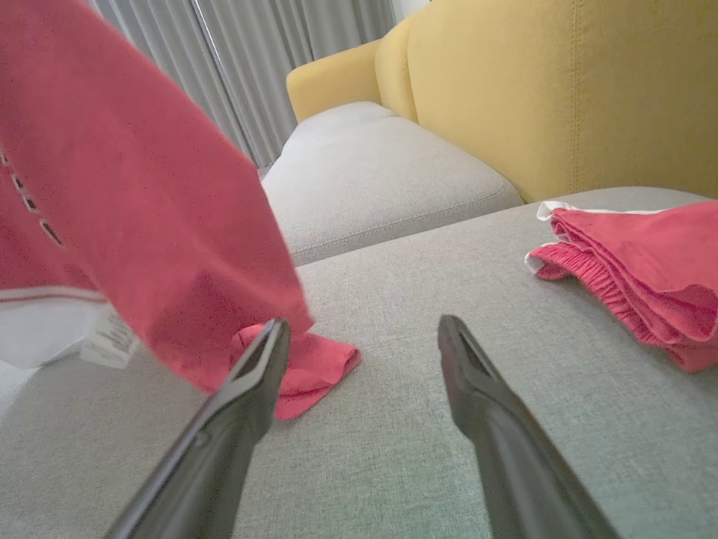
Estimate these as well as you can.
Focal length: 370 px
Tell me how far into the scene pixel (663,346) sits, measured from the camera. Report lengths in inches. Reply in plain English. The range from the camera to pixel (663,346) is 7.0 in.
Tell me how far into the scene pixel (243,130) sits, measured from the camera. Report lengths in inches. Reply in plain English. The range from the camera to pixel (243,130) is 138.4 in.
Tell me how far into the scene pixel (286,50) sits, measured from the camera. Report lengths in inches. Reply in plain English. The range from the camera to pixel (286,50) is 127.5 in.
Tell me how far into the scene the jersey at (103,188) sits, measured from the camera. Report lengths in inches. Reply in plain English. The range from the camera to the jersey at (103,188) is 7.7 in.
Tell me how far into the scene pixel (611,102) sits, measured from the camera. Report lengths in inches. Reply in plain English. The range from the camera to pixel (611,102) is 18.4 in.
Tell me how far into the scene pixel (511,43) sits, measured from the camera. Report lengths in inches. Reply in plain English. The range from the camera to pixel (511,43) is 22.3 in.
